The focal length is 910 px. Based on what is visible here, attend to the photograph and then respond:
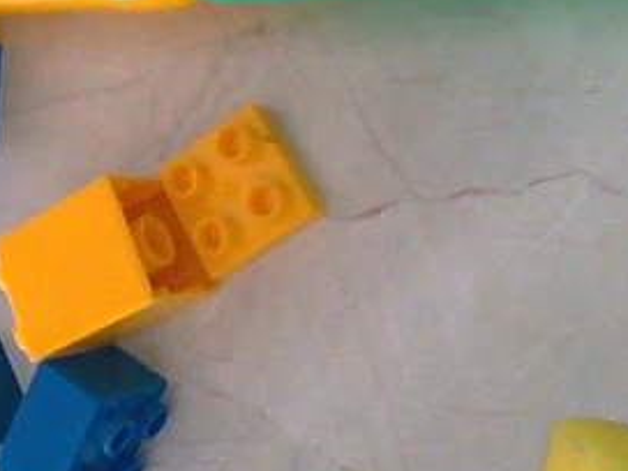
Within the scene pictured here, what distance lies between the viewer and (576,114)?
0.198 m

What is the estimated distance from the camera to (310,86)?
0.723ft

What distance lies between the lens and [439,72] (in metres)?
0.209

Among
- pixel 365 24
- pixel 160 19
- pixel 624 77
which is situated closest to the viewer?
pixel 624 77

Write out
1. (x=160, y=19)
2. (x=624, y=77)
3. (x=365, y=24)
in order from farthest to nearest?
(x=160, y=19)
(x=365, y=24)
(x=624, y=77)

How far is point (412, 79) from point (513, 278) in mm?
50

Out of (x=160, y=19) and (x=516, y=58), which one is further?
(x=160, y=19)

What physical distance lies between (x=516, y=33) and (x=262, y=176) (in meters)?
0.066

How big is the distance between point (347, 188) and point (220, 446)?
2.83 inches

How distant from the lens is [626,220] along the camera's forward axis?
0.195 metres

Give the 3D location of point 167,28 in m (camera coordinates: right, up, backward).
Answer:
(-0.039, 0.055, -0.235)

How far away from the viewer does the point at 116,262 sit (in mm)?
205

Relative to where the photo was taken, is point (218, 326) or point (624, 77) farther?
point (218, 326)

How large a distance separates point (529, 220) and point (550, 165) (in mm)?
13

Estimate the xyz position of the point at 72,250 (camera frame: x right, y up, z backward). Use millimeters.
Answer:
(-56, -3, -209)

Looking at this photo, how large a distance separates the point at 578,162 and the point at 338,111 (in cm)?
5.6

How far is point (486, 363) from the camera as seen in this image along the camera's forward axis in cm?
20.7

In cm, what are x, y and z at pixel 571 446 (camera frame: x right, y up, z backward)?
(2.4, -2.0, -9.1)

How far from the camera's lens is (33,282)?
21.3cm

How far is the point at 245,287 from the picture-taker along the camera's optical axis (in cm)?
22.8

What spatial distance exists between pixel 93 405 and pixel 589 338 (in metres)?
0.109

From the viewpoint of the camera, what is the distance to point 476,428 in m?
0.208
